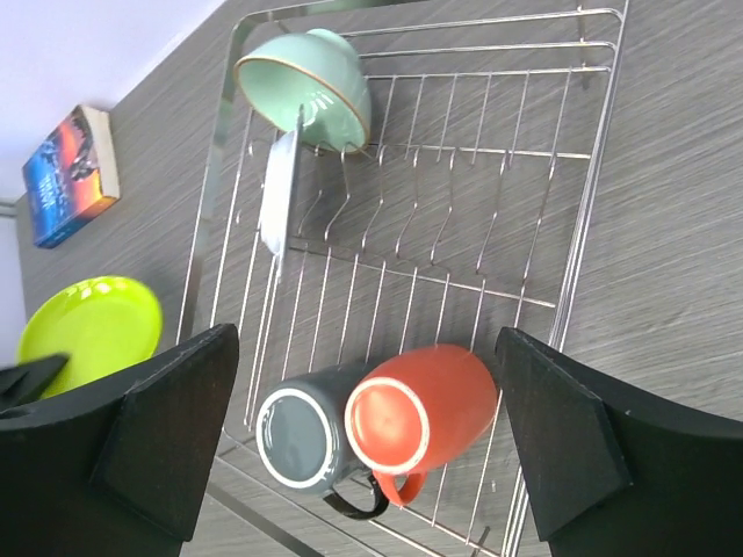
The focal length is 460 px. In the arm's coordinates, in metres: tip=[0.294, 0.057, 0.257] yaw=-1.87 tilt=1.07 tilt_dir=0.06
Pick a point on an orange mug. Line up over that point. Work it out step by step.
Orange mug: pixel (419, 411)
Going straight down, the gripper lands at: (536, 326)
Error right in the picture ≈ -0.037 m
Error up in the picture ≈ -0.048 m
Picture right, in the arm's axes = (cos(yaw), sin(yaw)) = (cos(-1.87), sin(-1.87)) = (-0.295, -0.956)
Picture up, in the arm's axes = (-sin(yaw), cos(yaw)) = (0.956, -0.295)
Move = error right × picture right + error up × picture up = -0.037 × (-0.295, -0.956) + (-0.048) × (0.956, -0.295) = (-0.035, 0.050) m
New position = tip + move = (0.294, 0.057) + (-0.035, 0.050) = (0.259, 0.107) m
Distance to move = √((-0.035)² + 0.050²) = 0.061 m
Already lined up (within 0.02 m)? 0.061 ≥ 0.02, so no
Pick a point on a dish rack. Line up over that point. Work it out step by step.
Dish rack: pixel (442, 234)
Going straight down, the gripper lands at: (536, 326)
Error right in the picture ≈ -0.076 m
Error up in the picture ≈ 0.078 m
Picture right, in the arm's axes = (cos(yaw), sin(yaw)) = (cos(-1.87), sin(-1.87)) = (-0.295, -0.956)
Picture up, in the arm's axes = (-sin(yaw), cos(yaw)) = (0.956, -0.295)
Move = error right × picture right + error up × picture up = -0.076 × (-0.295, -0.956) + 0.078 × (0.956, -0.295) = (0.097, 0.050) m
New position = tip + move = (0.294, 0.057) + (0.097, 0.050) = (0.391, 0.107) m
Distance to move = √(0.097² + 0.050²) = 0.109 m
Already lined up (within 0.02 m)? 0.109 ≥ 0.02, so no
